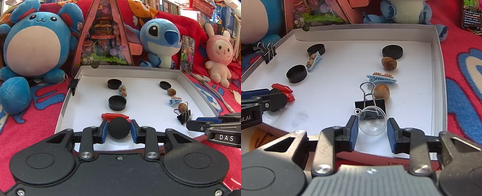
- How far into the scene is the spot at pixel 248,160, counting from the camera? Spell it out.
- fifty-seven millimetres
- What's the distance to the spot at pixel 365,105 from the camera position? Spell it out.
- one hundred eighty-eight millimetres
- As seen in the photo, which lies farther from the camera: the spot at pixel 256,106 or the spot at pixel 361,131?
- the spot at pixel 361,131
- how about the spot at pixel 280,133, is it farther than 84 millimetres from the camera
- yes
